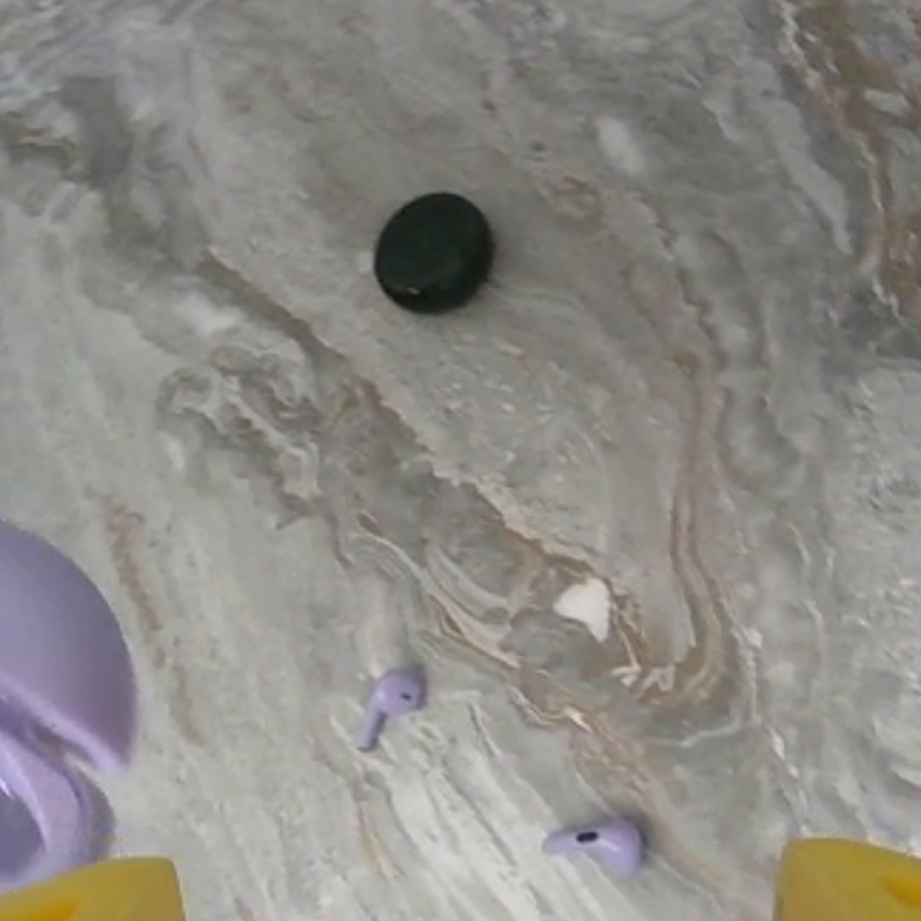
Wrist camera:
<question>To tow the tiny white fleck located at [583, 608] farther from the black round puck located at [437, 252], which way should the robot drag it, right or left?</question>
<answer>right</answer>
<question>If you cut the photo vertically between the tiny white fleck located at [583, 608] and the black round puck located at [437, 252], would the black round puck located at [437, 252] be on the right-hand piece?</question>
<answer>no</answer>
